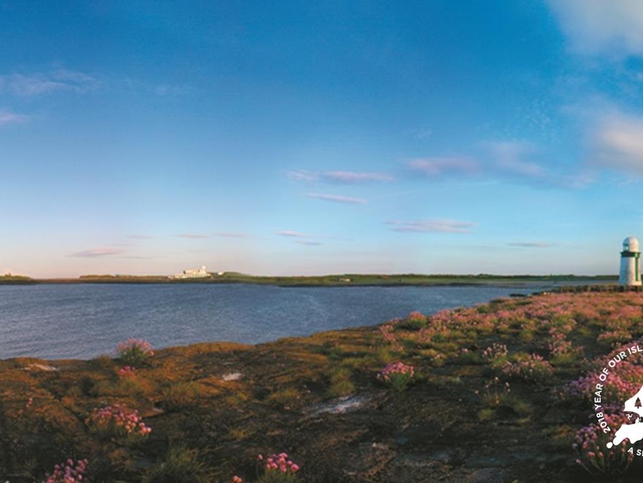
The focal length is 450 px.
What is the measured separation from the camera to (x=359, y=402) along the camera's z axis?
35.9 ft

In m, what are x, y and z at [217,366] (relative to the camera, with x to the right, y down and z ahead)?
(-3.44, 4.16, 14.99)

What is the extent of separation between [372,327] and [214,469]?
785 inches

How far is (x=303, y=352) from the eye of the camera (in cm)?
1736

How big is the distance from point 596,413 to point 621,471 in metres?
1.75

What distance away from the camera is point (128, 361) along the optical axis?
593 inches

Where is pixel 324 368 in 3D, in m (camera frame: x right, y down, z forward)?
(0.11, 4.08, 14.42)

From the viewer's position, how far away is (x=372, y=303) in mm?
76316

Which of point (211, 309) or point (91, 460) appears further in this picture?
point (211, 309)

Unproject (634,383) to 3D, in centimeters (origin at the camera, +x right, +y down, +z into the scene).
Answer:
(638, 290, 909)

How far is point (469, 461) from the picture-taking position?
7351 millimetres

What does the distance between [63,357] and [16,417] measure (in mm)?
21393

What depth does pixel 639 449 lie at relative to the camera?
665 centimetres

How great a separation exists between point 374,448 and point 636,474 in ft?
13.1

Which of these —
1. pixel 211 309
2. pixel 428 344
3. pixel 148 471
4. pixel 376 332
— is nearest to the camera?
pixel 148 471

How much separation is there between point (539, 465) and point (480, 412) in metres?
2.49

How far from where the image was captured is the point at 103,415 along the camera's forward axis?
365 inches

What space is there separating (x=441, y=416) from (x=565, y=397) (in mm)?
2754

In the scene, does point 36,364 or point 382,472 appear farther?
point 36,364

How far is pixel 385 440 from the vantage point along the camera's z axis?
8581 millimetres

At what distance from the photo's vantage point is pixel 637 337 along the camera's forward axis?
17893mm

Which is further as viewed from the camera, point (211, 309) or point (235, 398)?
point (211, 309)

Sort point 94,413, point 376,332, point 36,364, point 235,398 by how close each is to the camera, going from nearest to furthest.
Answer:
point 94,413 < point 235,398 < point 36,364 < point 376,332
